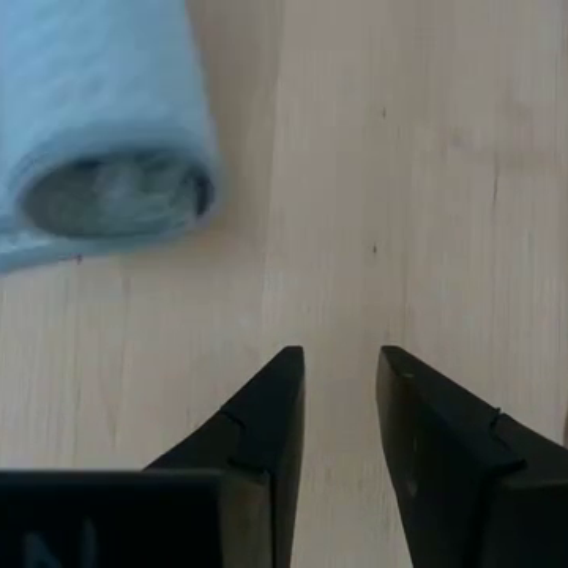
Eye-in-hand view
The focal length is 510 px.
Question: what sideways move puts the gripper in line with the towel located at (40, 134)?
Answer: left by 0.075 metres

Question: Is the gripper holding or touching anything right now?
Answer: No, its two jaws are open with nothing between them.

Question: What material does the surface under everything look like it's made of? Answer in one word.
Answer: Wood

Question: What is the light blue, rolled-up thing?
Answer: It looks like a rolled towel or cloth.

